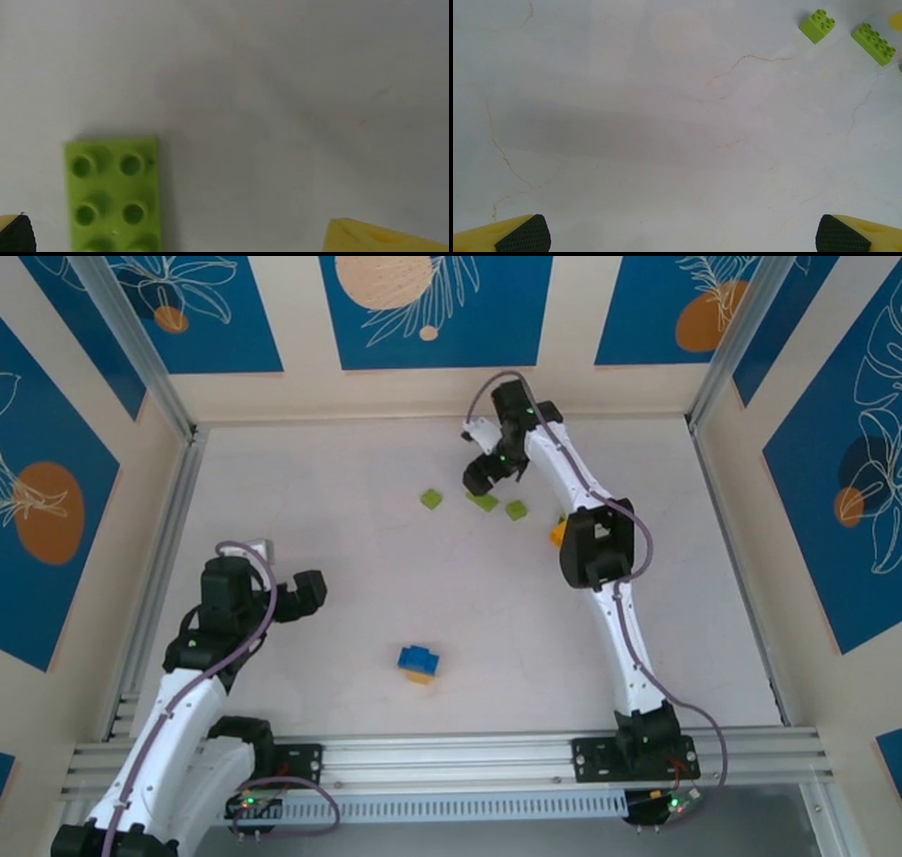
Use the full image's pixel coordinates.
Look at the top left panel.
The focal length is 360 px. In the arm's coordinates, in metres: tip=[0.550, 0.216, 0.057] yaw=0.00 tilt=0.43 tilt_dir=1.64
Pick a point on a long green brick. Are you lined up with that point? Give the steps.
Long green brick: at (114, 228)
Going straight down, the gripper lands at: (179, 195)
Offset right in the picture ≈ -0.022 m
Offset up in the picture ≈ -0.009 m
Picture right, in the arm's axes = (cos(yaw), sin(yaw)) = (cos(0.00), sin(0.00)) = (1.000, 0.000)
Picture up, in the arm's axes = (-sin(yaw), cos(yaw)) = (0.000, 1.000)
Move = offset right · picture right + offset up · picture up = -0.022 · (1.000, 0.000) + (-0.009) · (0.000, 1.000) = (-0.022, -0.009) m
New position = tip + move = (0.550, 0.216) + (-0.022, -0.009) = (0.528, 0.207) m
Distance to move = √((-0.022)² + (-0.009)²) = 0.024 m
Lined up (within 0.02 m)? 0.024 ≥ 0.02, so no
